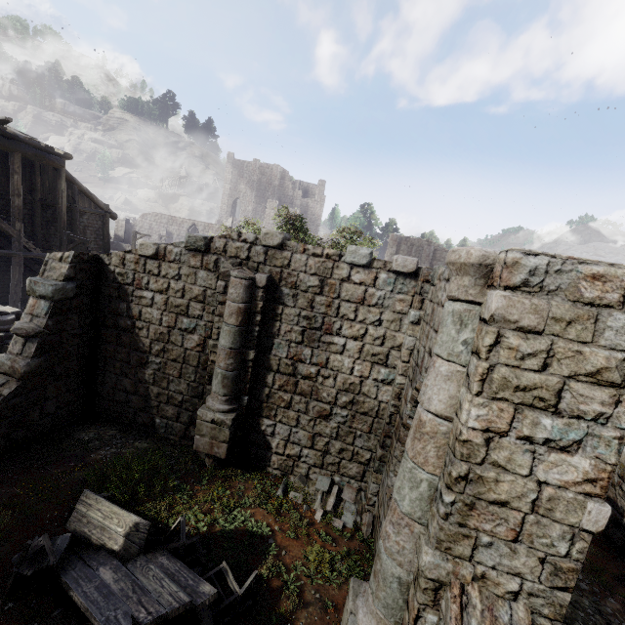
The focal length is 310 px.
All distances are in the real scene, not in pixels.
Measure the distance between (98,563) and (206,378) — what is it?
14.0 ft

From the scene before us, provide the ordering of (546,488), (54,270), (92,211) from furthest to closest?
(92,211) > (54,270) > (546,488)

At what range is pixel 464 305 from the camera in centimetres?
318

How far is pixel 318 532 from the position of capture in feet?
24.1

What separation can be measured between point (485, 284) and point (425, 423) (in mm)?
1594

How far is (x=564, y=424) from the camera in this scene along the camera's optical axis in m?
2.76

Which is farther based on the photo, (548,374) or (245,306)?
(245,306)

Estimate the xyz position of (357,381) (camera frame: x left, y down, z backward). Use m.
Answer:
(-1.20, 1.82, -8.25)

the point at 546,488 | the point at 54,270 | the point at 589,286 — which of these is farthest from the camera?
the point at 54,270

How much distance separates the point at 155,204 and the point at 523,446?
3558 inches

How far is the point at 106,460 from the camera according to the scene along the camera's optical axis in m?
8.31

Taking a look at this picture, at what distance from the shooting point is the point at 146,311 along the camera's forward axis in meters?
9.19

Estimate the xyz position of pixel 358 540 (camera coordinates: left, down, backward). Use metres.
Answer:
(-1.09, 5.35, -7.33)

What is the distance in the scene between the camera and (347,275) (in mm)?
7953

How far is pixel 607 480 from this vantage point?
9.01ft

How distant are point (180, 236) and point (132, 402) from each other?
131ft

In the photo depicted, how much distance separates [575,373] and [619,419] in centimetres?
53

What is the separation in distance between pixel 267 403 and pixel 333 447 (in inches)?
86.7

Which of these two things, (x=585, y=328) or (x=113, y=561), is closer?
(x=585, y=328)

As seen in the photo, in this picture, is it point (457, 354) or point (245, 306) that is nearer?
point (457, 354)

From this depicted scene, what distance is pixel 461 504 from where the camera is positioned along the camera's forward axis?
3.02m

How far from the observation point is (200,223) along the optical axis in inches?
1762

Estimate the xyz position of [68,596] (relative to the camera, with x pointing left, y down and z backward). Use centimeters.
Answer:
(401, 467, -515)
